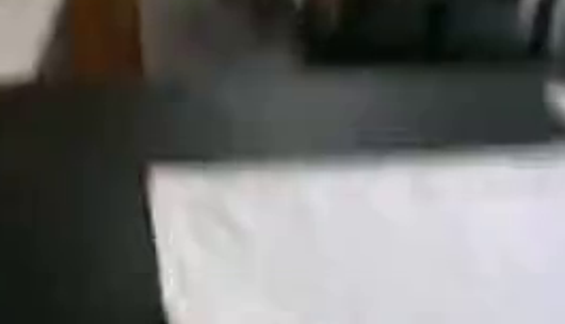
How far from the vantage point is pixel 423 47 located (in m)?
1.716

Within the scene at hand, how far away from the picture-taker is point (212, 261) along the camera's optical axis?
45.9 cm

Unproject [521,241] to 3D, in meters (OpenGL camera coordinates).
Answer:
(0.150, -0.053, -0.498)

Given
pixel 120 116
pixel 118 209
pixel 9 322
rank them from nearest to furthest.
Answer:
pixel 9 322
pixel 118 209
pixel 120 116

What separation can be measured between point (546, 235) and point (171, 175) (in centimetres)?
26.4

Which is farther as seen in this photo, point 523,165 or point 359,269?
point 523,165

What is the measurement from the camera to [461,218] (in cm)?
51.8

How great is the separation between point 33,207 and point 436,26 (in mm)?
1342

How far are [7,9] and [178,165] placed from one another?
541mm

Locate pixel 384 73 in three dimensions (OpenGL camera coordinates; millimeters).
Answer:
(96, 87, -742)

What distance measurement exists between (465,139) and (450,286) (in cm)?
20.6

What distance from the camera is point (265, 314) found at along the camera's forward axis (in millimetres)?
415

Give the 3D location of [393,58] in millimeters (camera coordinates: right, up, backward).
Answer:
(245, 239, -1743)

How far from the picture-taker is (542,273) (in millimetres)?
466

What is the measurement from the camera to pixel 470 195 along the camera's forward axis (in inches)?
21.62

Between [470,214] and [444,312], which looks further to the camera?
[470,214]

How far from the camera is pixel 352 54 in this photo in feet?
5.812

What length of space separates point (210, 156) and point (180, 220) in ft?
0.320

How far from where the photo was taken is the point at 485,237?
19.60 inches

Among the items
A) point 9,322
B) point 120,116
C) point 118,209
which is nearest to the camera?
point 9,322

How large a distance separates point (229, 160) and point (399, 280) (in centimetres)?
18.7

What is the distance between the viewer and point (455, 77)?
73.6 centimetres

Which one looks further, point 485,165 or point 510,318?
point 485,165
